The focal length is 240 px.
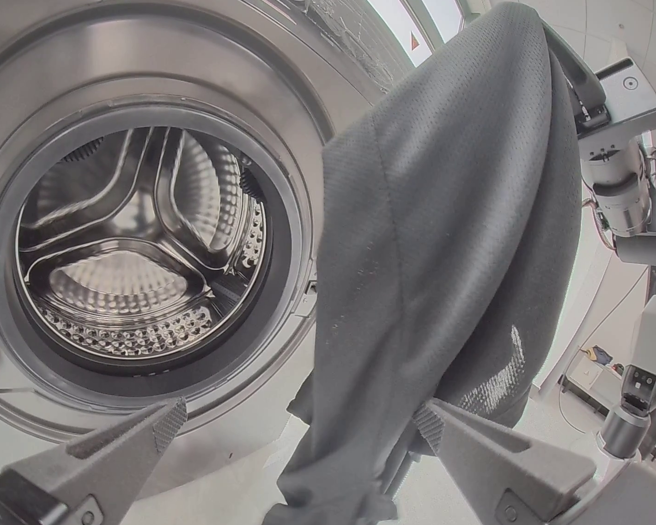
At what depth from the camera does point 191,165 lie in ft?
1.319

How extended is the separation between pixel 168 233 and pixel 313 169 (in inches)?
13.44

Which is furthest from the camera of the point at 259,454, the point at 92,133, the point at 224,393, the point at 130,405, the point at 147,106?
the point at 259,454

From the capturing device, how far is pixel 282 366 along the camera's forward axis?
36.4cm

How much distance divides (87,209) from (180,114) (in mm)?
322

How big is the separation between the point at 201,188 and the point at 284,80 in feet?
1.118

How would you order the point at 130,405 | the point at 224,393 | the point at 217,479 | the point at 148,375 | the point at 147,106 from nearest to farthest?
the point at 147,106
the point at 130,405
the point at 148,375
the point at 224,393
the point at 217,479

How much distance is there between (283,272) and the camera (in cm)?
29.7

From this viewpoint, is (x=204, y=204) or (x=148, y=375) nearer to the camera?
(x=148, y=375)

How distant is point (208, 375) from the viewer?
0.267 meters

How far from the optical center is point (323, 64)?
0.642 feet

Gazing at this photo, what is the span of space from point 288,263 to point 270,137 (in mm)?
145

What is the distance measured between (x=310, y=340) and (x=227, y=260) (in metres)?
0.306

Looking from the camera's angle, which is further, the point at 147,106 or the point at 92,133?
the point at 147,106

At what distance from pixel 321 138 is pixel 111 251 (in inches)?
16.53

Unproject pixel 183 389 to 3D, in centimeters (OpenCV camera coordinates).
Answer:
(-17.6, 15.7, 23.9)

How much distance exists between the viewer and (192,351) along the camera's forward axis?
29.7 centimetres

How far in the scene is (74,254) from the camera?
285mm

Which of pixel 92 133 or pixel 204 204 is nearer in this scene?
pixel 92 133

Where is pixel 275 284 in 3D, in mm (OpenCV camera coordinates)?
(-69, 28, 307)

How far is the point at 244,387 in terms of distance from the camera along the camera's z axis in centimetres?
31.7

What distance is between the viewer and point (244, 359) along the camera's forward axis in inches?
11.62

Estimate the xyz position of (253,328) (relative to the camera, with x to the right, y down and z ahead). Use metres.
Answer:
(-0.102, 0.091, 0.311)
